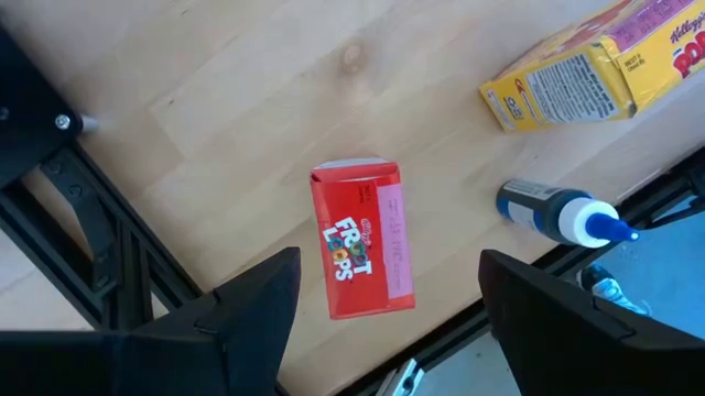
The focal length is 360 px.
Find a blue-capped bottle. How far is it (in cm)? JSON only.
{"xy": [562, 212], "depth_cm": 20.8}
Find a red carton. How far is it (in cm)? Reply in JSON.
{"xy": [356, 185], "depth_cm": 16.0}
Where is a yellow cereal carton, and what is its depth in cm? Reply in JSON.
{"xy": [610, 64], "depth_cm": 15.7}
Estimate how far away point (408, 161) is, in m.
0.284
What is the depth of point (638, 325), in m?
0.062
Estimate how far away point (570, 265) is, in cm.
30.2
